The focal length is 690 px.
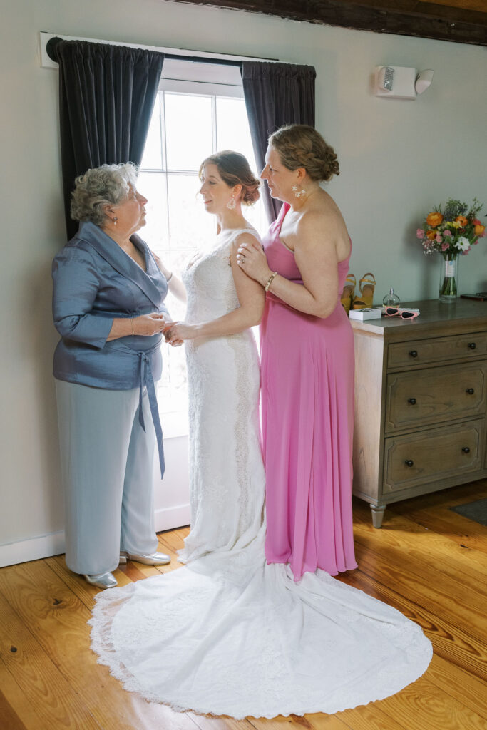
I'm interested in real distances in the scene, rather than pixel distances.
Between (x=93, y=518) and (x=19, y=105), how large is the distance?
1640mm

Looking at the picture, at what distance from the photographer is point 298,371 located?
2.66m

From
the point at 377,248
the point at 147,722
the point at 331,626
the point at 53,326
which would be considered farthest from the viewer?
the point at 377,248

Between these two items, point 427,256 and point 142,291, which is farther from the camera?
point 427,256

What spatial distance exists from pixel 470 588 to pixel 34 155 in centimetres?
245

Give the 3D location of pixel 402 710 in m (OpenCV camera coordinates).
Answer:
(0.48, 1.04, 2.06)

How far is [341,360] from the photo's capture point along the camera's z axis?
269cm

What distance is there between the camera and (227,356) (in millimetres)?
2715

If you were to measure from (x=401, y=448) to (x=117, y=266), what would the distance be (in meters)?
1.62

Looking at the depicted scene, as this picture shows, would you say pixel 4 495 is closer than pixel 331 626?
No

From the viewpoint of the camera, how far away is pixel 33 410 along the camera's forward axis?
2.90 metres

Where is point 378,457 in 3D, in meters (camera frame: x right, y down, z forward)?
(0.64, 0.43, 3.21)

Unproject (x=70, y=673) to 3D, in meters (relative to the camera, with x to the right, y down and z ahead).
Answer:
(-0.56, 1.00, 2.22)

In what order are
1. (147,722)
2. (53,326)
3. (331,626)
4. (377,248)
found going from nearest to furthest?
1. (147,722)
2. (331,626)
3. (53,326)
4. (377,248)

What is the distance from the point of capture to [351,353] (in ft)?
9.00

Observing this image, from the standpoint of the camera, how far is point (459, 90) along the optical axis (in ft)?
12.8

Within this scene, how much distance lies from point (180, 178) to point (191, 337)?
893mm

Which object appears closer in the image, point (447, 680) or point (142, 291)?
point (447, 680)

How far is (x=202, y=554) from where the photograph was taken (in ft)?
9.34

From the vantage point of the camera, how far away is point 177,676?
217 cm

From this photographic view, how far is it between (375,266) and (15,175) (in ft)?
6.46

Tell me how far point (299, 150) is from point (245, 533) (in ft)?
4.99

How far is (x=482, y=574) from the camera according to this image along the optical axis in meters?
2.85
